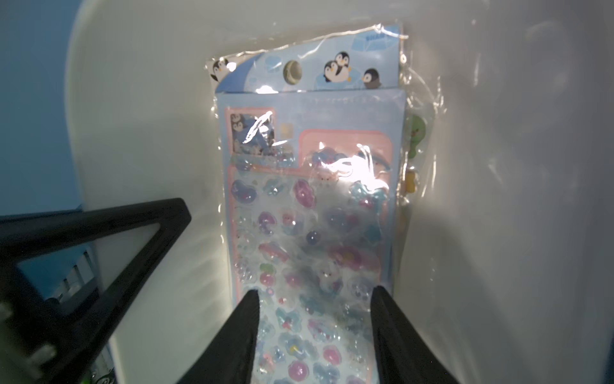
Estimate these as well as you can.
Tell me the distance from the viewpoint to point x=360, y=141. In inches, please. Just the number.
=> 3.8
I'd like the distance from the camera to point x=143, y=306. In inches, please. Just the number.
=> 5.0
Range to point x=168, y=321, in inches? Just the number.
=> 5.4
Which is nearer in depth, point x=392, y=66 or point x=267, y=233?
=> point x=392, y=66
